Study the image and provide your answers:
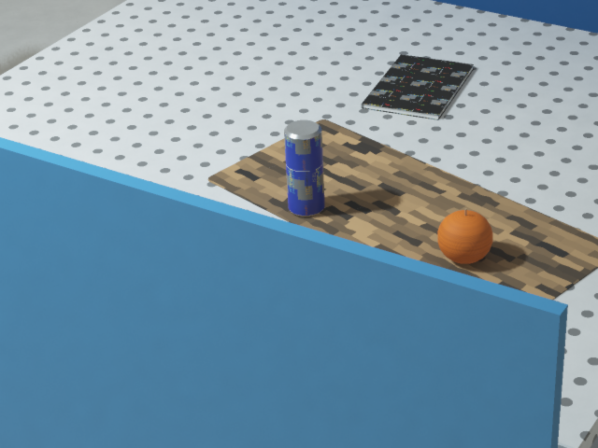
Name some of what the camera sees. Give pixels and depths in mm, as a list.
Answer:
- can [305, 168]: 1973 mm

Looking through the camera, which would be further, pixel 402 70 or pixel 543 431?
pixel 402 70

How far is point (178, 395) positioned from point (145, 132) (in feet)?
2.114

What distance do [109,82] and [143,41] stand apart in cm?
16.7

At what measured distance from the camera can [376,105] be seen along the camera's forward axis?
2285mm

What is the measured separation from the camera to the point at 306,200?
2.001 m

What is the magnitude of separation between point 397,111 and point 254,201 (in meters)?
0.343

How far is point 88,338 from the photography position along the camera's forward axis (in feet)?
5.839

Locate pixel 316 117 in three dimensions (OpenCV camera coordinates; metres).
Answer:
(0.028, -0.173, 2.280)

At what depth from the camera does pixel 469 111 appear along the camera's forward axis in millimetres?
2273

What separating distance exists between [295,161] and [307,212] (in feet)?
0.274

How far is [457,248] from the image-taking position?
1.866 metres

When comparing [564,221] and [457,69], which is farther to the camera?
[457,69]

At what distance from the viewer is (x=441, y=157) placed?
2153 mm

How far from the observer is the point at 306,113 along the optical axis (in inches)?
90.25

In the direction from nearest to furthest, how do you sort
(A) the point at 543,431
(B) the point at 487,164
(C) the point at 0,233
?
1. (A) the point at 543,431
2. (C) the point at 0,233
3. (B) the point at 487,164

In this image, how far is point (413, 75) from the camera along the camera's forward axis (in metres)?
2.371

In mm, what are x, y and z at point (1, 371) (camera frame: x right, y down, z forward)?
(-406, 201, 1922)
